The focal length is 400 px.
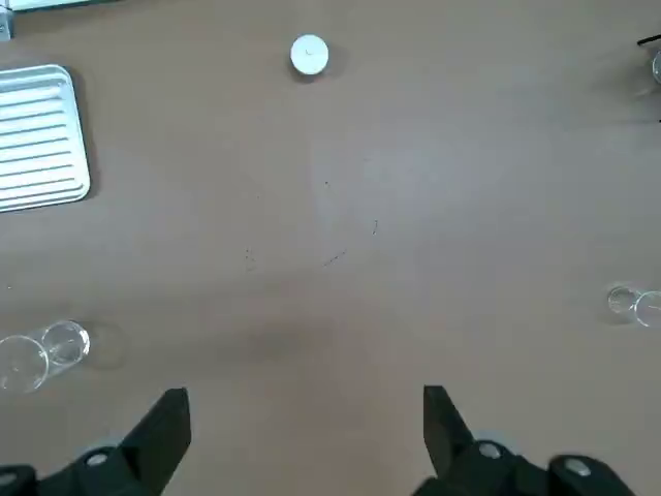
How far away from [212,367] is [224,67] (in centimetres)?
45.1

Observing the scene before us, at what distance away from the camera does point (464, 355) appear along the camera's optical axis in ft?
2.00

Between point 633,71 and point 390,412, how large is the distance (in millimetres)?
619

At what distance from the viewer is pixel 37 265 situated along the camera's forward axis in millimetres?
608

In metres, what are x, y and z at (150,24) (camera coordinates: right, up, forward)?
(-0.266, 0.330, 0.580)

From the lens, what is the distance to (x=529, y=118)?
58.3 cm

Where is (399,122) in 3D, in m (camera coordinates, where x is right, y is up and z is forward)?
(0.099, 0.187, 0.586)

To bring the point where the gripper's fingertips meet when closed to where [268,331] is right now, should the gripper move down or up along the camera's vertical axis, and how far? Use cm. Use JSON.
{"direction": "down", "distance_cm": 7.0}

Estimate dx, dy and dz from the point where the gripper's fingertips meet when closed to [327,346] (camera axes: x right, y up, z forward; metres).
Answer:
(0.002, -0.094, 0.457)

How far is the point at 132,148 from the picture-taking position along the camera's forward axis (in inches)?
23.36

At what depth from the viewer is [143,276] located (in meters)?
0.61

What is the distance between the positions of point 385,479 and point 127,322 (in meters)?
0.47

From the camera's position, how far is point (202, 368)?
617mm

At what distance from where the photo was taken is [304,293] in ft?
1.99

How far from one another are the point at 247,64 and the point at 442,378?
1.821ft

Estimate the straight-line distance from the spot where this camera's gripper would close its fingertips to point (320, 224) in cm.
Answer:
45.2

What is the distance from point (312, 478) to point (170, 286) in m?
0.37

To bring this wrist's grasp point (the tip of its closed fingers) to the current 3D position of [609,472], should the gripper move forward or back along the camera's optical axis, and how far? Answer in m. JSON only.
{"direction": "back", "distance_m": 0.069}

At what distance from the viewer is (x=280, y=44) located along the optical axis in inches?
22.82

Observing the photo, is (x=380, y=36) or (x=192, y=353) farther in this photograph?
(x=192, y=353)

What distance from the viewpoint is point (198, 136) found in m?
0.59

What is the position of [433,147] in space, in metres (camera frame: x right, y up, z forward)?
(0.149, 0.151, 0.588)

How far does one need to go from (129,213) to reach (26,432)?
15.24 inches
